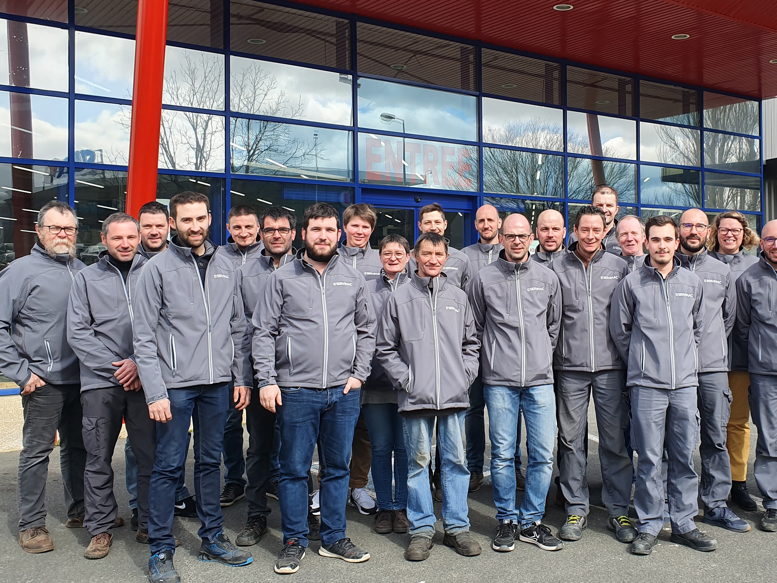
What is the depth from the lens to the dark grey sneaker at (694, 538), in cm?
459.5
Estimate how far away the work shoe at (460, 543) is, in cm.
459.2
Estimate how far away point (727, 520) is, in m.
4.783
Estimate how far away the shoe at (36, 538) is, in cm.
458.5
